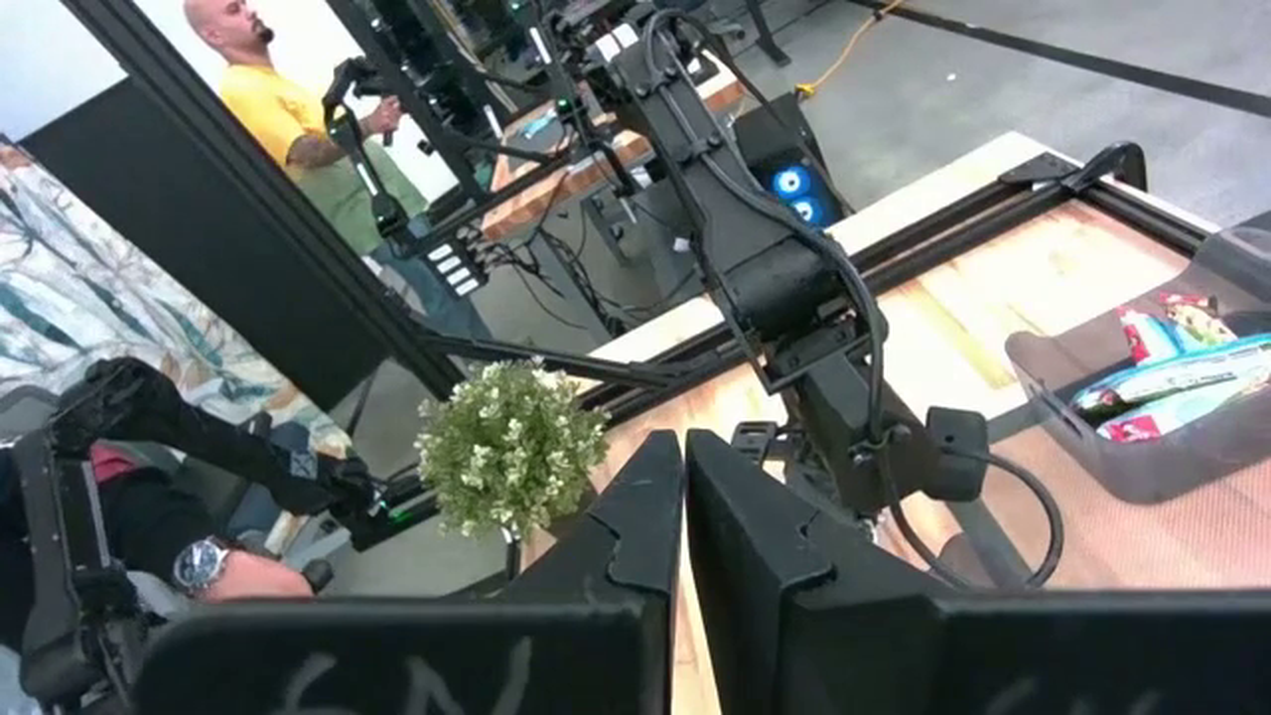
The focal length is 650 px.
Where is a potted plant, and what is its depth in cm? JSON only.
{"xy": [509, 445], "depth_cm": 57.9}
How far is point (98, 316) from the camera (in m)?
2.471
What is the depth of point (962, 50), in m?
2.934
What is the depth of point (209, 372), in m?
2.821
